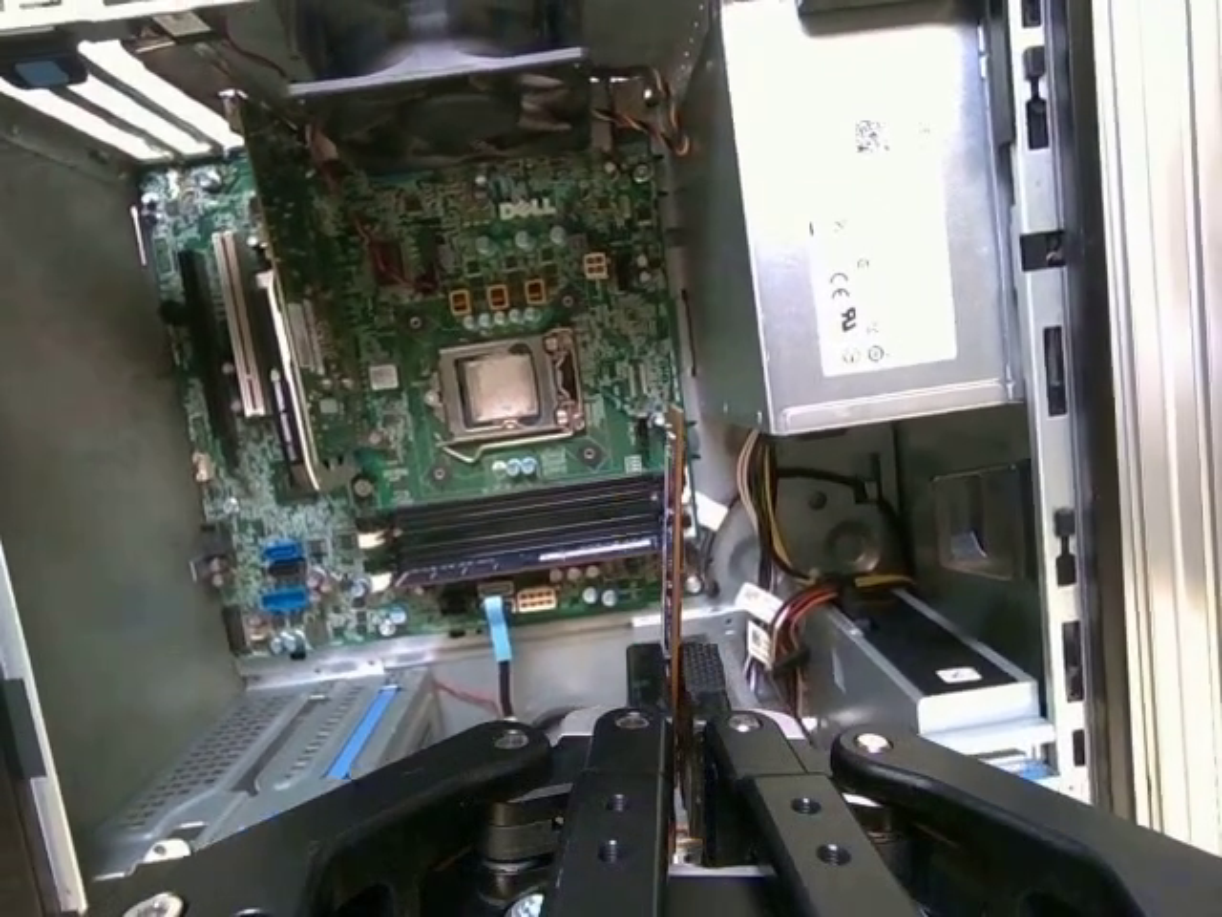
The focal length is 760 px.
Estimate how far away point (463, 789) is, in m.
0.100
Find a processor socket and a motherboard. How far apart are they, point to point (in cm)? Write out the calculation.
Processor socket: at (506, 390), depth ≈ 36.8 cm
Motherboard: at (426, 358), depth ≈ 37.1 cm
Difference in the image plane ≈ 4.3 cm
Depth difference = 37.1 - 36.8 = 0.3 cm
Total distance = √(difference in the image plane² + depth difference²) = √(4.3² + 0.3²) = 4.3 cm
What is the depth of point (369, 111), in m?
0.244
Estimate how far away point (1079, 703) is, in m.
0.241
